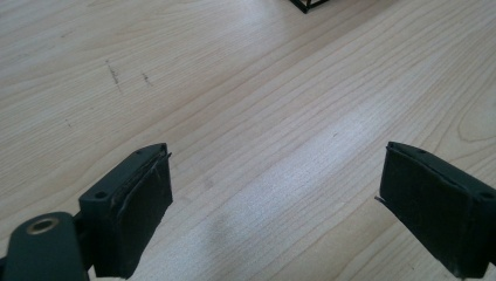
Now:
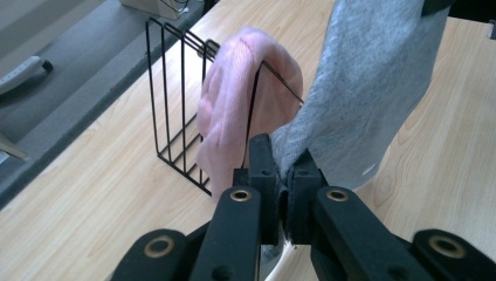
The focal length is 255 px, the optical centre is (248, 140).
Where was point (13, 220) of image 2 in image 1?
out of view
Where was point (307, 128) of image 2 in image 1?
moved
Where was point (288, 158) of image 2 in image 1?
moved
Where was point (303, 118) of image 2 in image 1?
moved
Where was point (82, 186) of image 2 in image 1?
out of view
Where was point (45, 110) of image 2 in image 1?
out of view
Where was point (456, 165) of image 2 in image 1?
out of view
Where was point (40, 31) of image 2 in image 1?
out of view
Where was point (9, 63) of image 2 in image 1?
out of view
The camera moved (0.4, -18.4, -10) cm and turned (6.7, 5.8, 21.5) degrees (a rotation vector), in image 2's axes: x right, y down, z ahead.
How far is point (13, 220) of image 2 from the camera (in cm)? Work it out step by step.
Same point in image 1: out of view, so can't triangulate
Depth by eye ~ 37.7 cm
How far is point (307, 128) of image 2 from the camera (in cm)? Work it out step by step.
Same point in image 1: it moved, so can't triangulate
Depth by eye ~ 9.2 cm
